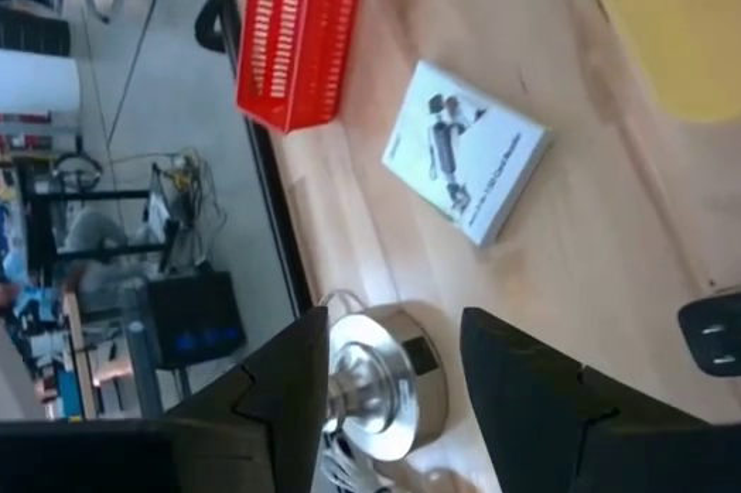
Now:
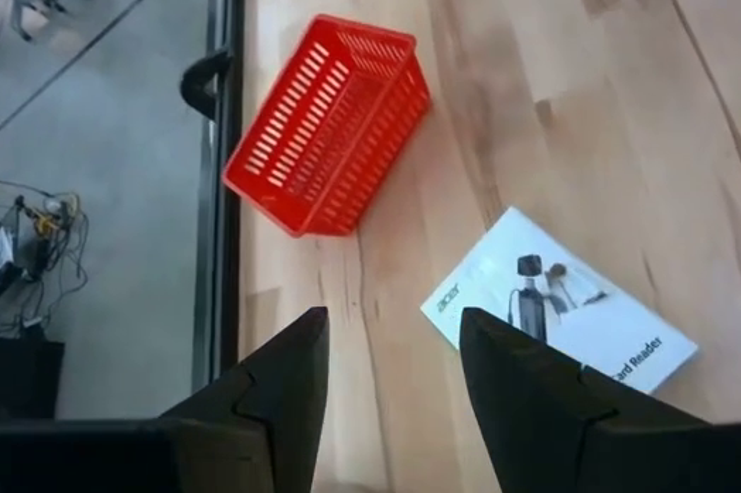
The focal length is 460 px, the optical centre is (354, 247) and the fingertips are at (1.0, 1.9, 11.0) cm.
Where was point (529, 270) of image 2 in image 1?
[437, 108]
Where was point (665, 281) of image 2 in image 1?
[532, 85]
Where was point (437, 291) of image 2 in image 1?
[389, 144]
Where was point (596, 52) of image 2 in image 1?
out of view
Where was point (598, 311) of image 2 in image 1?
[481, 125]
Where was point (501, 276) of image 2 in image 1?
[421, 118]
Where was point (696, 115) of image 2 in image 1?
out of view
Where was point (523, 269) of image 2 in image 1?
[433, 108]
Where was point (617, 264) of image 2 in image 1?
[499, 81]
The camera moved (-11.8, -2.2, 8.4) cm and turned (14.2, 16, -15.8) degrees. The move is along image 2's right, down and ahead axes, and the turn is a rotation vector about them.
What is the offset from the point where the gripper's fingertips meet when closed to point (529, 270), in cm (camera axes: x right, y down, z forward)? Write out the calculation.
In image 1: (437, 108)
Lens distortion: small
Without the rotation = (437, 108) rotated by (-14.2, -16, 15.8) degrees = (325, 236)
Disparity in x = 325 − 529 = -204 px
Pixels from centre = 325 − 354 = -29 px
Depth = (focal length × move right − pixels from centre × move ahead) / disparity = (460 × (-11.8) − (-29) × 8.4) / (-204) = (-5428 − (-243.6)) / (-204) = -5184.4 / (-204) = 25.4 cm
Right of the camera = (x − centre x) × depth / focal length = (529 − 354) × 25.4 / 460 = 9.7 cm
Down from the camera = (y − centre y) × depth / focal length = (270 − 247) × 25.4 / 460 = 1.3 cm
From the fingertips = (right, down, depth) − fingertips = (9.7, 1.3, 25.4) − (1.0, 1.9, 11.0) = (8.7, -0.6, 14.4) cm
If I closed now, would that point be between the fingertips? no
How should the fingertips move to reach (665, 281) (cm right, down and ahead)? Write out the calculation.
In image 1: (532, 85)
Lens distortion: small
Without the rotation = (532, 85) rotated by (-14.2, -16, 15.8) degrees = (410, 242)
Disparity in x = 410 − 665 = -255 px
Pixels from centre = 410 − 354 = 56 px
Depth = (focal length × move right − pixels from centre × move ahead) / disparity = (460 × (-11.8) − 56 × 8.4) / (-255) = (-5428 − 470.4) / (-255) = -5898.4 / (-255) = 23.1 cm
Right of the camera ≈ 15.8 cm
Down from the camera ≈ 1.8 cm
From the fingertips = (right, down, depth) − fingertips = (15.8, 1.8, 23.1) − (1.0, 1.9, 11.0) = (14.8, -0.1, 12.1) cm
If I closed now, would that point be between the fingertips? no
